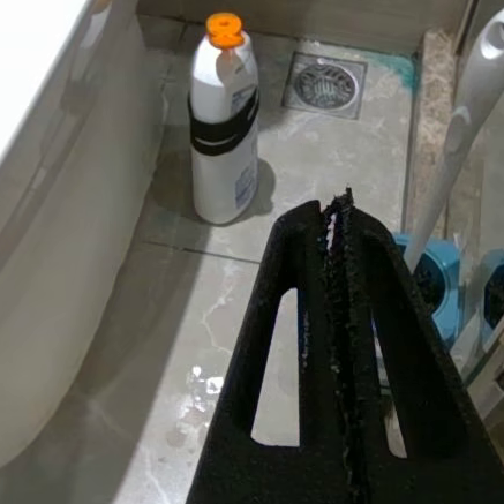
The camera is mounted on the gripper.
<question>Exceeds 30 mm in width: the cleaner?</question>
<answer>Yes.</answer>
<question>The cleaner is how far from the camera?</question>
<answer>706 mm.</answer>
